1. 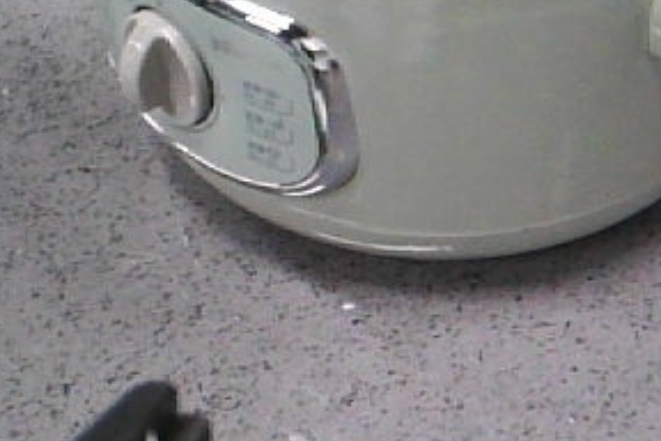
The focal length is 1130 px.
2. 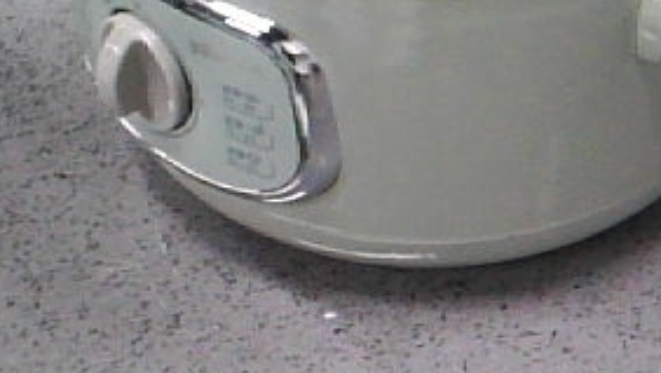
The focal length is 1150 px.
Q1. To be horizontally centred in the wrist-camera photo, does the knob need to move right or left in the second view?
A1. right

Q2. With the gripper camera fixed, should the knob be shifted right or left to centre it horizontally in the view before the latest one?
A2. right

